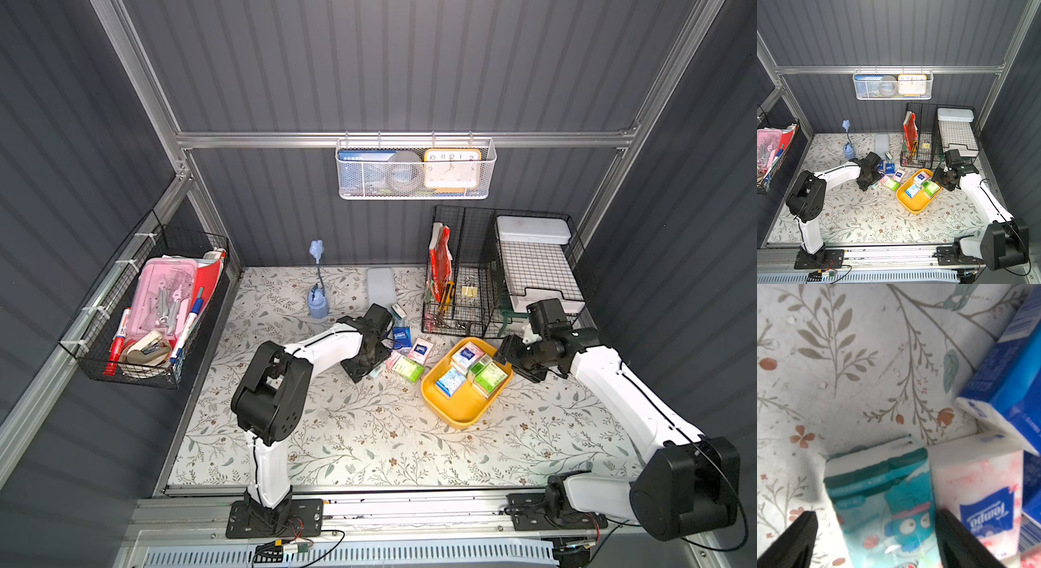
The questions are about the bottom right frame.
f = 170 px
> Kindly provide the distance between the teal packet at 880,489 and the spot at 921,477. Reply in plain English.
Measured point to point, the teal packet at 880,489 and the spot at 921,477 are 2.1 cm apart.
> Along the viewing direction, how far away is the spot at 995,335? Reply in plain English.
The spot at 995,335 sits 10.9 cm from the camera.
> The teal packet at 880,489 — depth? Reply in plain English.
Seen from the camera, the teal packet at 880,489 lies at a depth of 7.9 cm.
